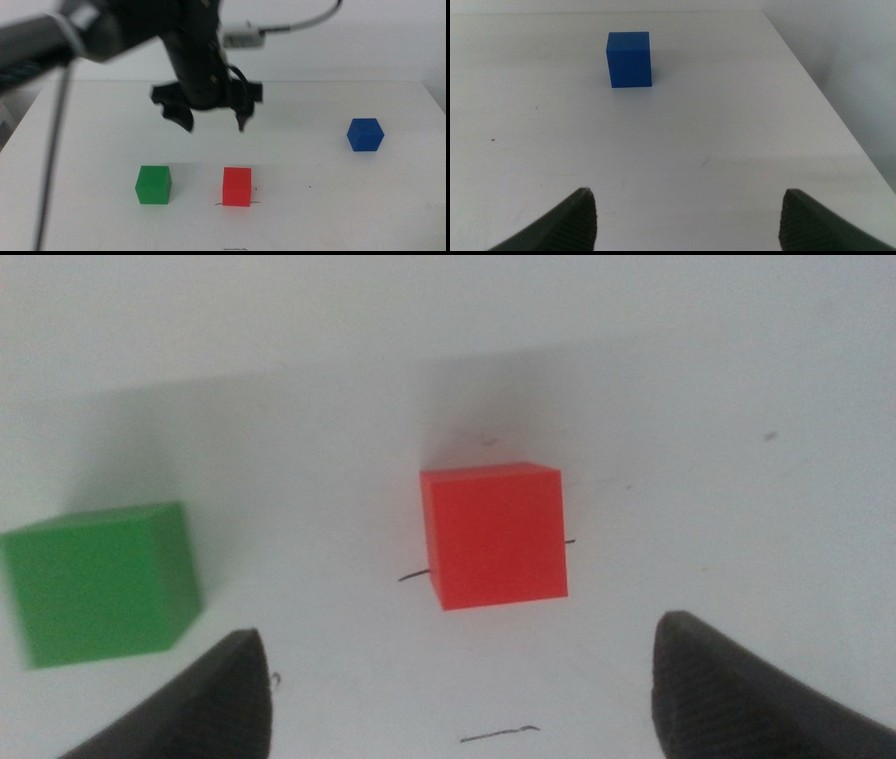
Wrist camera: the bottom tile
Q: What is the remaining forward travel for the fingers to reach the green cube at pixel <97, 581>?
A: About 9.4 centimeters.
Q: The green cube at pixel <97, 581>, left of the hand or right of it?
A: left
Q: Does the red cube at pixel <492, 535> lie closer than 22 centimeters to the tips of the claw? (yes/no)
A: yes
